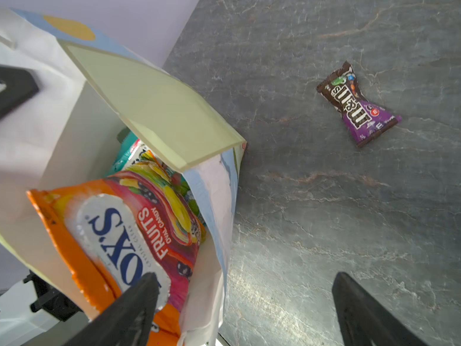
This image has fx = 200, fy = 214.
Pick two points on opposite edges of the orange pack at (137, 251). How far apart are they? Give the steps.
Physical size ≈ 11.6 cm
Edge pixels: (77, 285), (197, 218)
Size in the image = √((197 - 77)² + (285 - 218)²) = 137 px
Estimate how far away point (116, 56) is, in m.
0.155
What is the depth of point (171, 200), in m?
0.198
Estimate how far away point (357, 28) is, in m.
0.355
